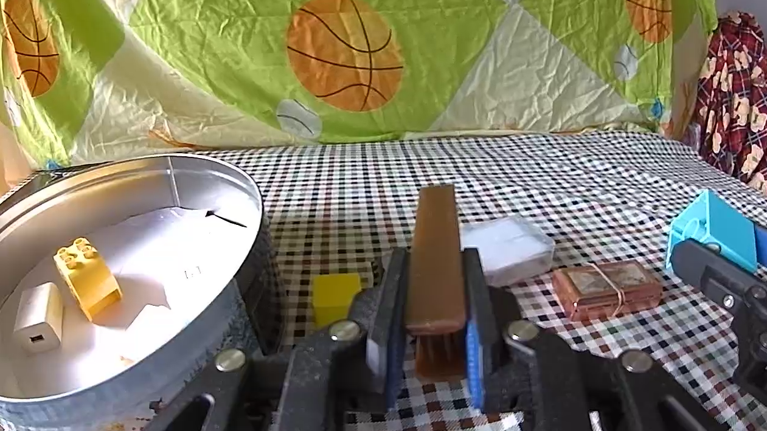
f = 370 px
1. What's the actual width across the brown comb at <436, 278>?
16 mm
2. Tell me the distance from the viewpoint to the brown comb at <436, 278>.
106 mm
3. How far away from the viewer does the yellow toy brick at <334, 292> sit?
201 mm
